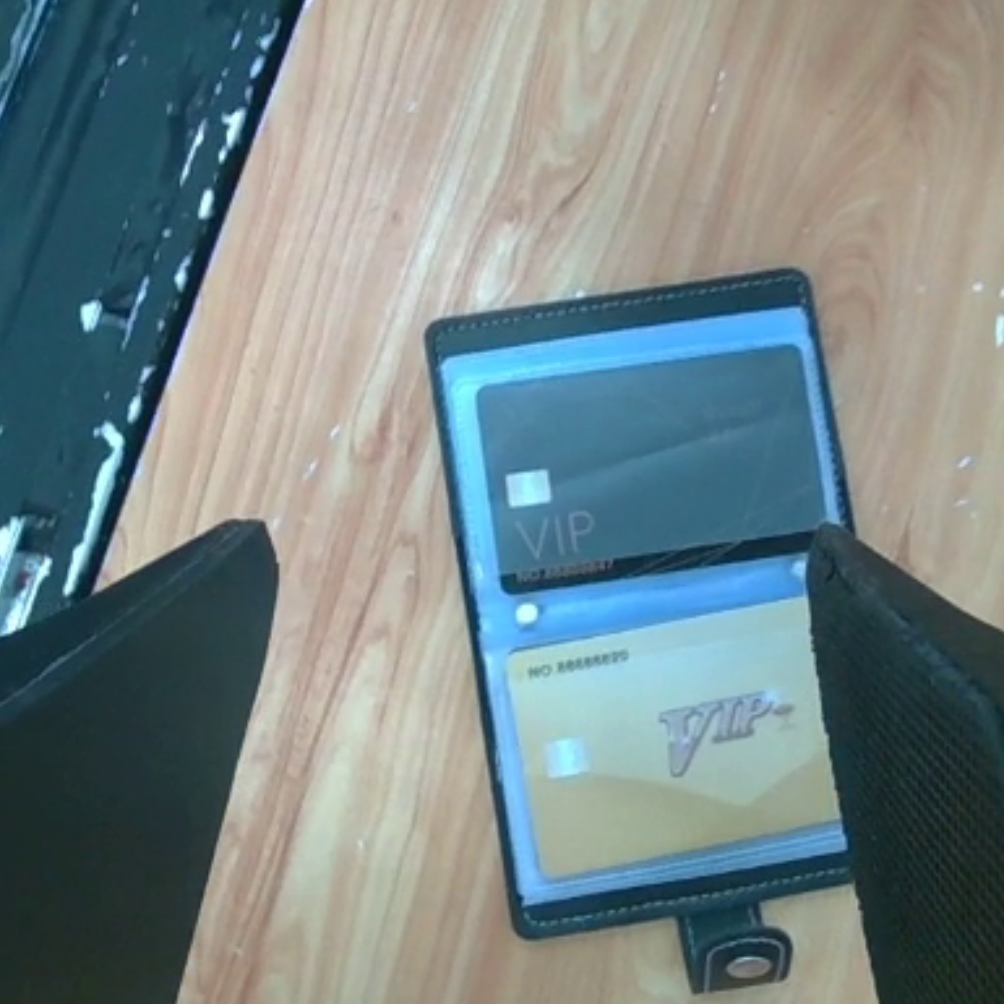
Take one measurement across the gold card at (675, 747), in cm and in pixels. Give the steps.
Real size ~ 5.3 cm
Opposite edges: (652, 627), (695, 847)
Apparent size = sqrt((695 - 652)**2 + (847 - 627)**2) = 224 px
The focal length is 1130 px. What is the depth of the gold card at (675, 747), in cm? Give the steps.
Depth = focal length * real size / apparent size = 1130 * 5.3 / 224 = 26.7 cm
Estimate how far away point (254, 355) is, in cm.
29.8
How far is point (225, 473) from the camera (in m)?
0.29
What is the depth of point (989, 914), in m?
0.08
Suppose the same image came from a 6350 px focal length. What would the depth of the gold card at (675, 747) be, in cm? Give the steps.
Depth = focal length * real size / apparent size = 6350 * 5.3 / 224 = 150.2 cm
